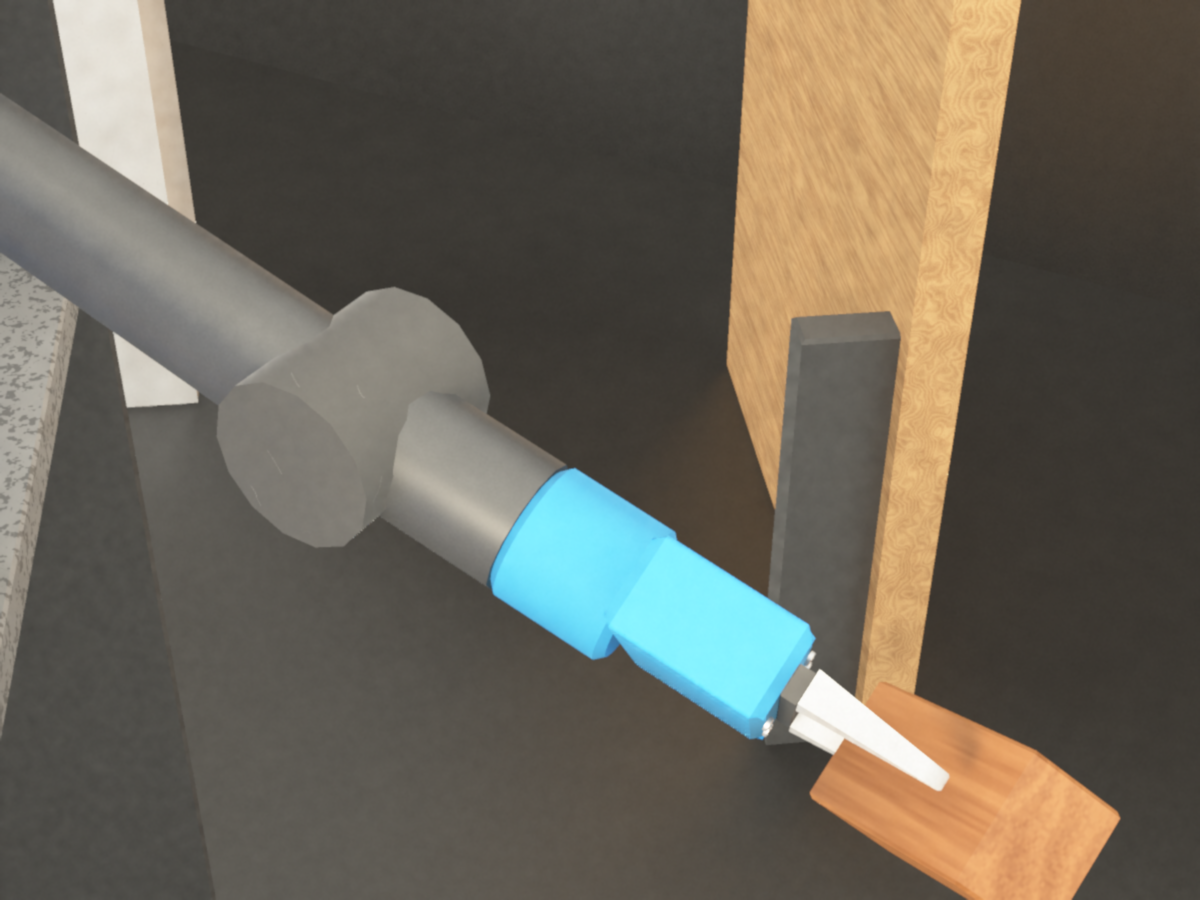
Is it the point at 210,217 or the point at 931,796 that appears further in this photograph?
the point at 210,217

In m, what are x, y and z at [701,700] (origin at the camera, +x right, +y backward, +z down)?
(0.033, -0.594, 0.081)

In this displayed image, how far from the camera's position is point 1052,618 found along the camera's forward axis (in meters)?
2.240

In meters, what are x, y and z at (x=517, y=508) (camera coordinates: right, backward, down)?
(-0.026, -0.575, 0.018)

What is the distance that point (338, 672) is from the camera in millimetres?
2155

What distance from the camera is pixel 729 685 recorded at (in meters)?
0.518

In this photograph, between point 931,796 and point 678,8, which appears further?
point 678,8

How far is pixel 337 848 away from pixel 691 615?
1.498 m

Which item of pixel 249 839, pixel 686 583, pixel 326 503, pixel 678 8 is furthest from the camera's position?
pixel 678 8

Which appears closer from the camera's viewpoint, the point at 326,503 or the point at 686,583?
the point at 686,583

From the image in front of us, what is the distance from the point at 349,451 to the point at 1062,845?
0.802ft

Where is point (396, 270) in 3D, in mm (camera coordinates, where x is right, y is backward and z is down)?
(-321, -2882, -283)

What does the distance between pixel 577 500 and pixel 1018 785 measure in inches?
6.29

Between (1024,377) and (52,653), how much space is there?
1635mm

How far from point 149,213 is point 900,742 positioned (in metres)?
0.309

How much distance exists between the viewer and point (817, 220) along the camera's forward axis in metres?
2.049

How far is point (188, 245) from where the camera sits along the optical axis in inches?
24.29

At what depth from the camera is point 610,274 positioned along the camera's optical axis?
287.7 cm

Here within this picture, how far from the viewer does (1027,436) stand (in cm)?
254.1

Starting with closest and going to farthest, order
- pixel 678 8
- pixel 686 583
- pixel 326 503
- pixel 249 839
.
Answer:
pixel 686 583 < pixel 326 503 < pixel 249 839 < pixel 678 8

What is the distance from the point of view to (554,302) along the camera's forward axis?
9.220ft

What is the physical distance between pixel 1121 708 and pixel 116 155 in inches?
55.79

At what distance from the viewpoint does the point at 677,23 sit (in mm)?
2986
